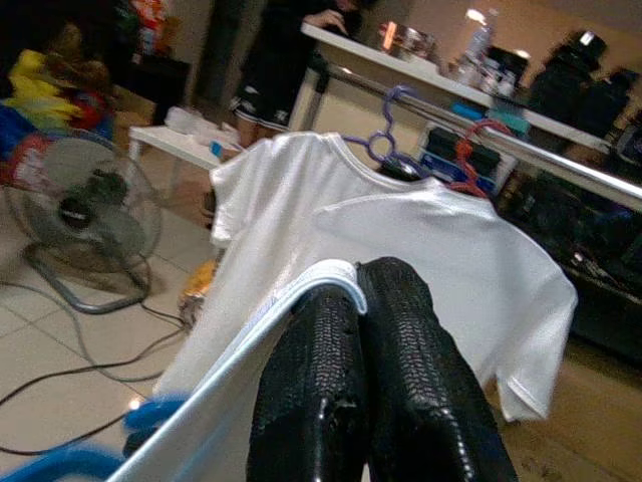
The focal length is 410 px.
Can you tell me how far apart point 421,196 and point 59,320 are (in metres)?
1.159

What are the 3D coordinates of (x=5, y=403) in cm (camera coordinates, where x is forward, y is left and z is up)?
(91.3, 72.1, -38.6)

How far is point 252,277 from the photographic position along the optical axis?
64.1 centimetres

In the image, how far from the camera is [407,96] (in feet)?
1.794

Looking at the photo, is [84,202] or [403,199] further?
[84,202]

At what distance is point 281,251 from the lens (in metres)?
0.627

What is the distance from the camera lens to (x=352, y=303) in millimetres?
80

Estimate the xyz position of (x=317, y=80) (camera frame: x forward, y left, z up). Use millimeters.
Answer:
(713, 7, 273)

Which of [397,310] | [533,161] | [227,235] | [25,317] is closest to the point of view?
[397,310]

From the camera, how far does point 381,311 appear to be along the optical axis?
7.5cm

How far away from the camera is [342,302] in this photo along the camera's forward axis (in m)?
0.078

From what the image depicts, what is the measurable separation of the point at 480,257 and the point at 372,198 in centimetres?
15.9

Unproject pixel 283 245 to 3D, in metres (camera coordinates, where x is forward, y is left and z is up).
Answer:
(0.625, 0.059, -0.017)

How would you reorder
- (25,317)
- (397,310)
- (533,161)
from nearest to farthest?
1. (397,310)
2. (533,161)
3. (25,317)

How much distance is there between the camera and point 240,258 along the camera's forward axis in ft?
2.107

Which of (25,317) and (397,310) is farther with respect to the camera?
(25,317)

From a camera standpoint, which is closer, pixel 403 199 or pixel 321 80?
pixel 403 199

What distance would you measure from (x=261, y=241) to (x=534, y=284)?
1.274ft

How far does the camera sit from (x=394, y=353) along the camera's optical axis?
65 mm

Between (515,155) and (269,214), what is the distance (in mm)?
348

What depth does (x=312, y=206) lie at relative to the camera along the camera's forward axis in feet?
2.014

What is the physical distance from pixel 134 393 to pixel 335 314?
114.4 centimetres

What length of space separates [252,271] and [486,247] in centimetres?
34.7
